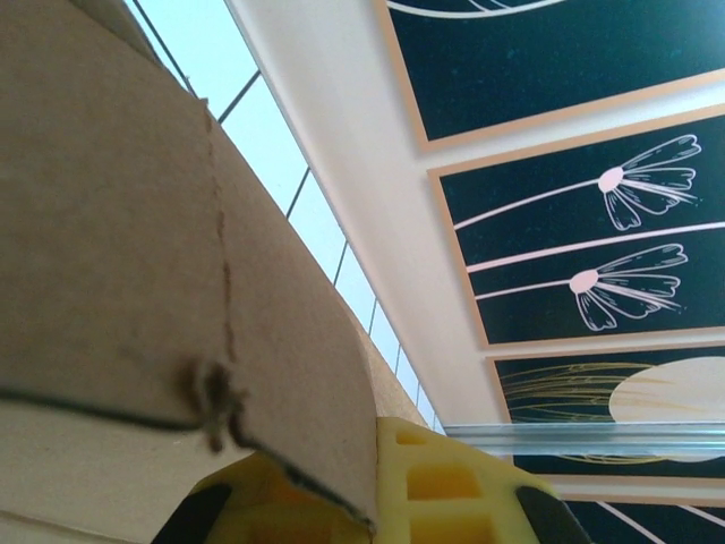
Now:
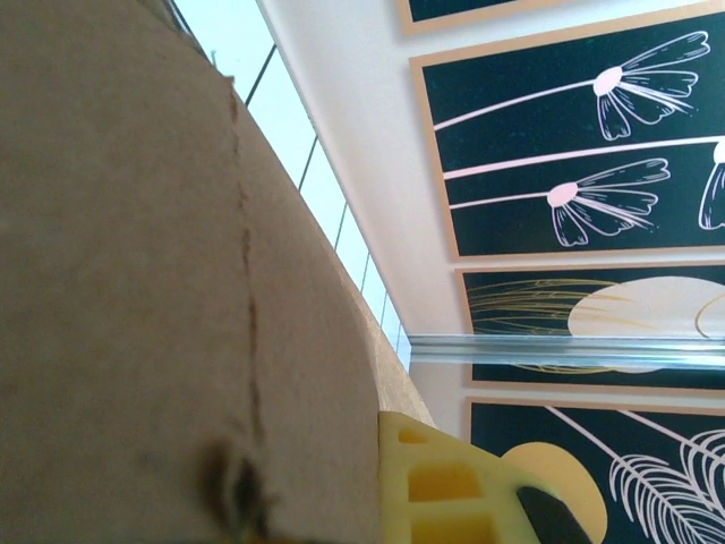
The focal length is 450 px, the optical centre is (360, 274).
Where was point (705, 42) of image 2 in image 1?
[695, 143]
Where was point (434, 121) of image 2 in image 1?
[454, 222]
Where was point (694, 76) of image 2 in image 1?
[692, 171]
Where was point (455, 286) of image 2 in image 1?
[488, 374]
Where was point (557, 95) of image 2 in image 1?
[566, 194]
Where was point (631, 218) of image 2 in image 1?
[656, 300]
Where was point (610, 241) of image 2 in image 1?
[639, 324]
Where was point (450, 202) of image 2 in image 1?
[475, 293]
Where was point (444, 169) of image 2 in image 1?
[467, 263]
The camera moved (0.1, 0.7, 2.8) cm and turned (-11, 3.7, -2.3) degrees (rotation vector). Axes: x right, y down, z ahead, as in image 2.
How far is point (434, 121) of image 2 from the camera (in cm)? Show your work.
Match in image 1: (454, 222)
Lens distortion: small
Without the rotation = (454, 222) rotated by (11, -3.7, 2.3) degrees = (431, 136)
Parallax in y = 136 - 121 = 15 px
Pixels from centre = 136 - 274 = -138 px
Depth = (focal length * move down - pixels from centre * move ahead) / parallax = (450 * 0.7 - (-138) * 2.8) / 15 = (315 - (-386.4)) / 15 = 701.4 / 15 = 46.8 cm
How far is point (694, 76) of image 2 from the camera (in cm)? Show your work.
Match in image 1: (692, 171)
Lens distortion: small
Without the rotation = (692, 171) rotated by (11, -3.7, 2.3) degrees = (673, 95)
Parallax in x = 673 - 694 = -21 px
Pixels from centre = 673 - 360 = 313 px
Depth = (focal length * move right - pixels from centre * move ahead) / parallax = (450 * 0.1 - 313 * 2.8) / (-21) = (45 - 876.4) / (-21) = -831.4 / (-21) = 39.6 cm
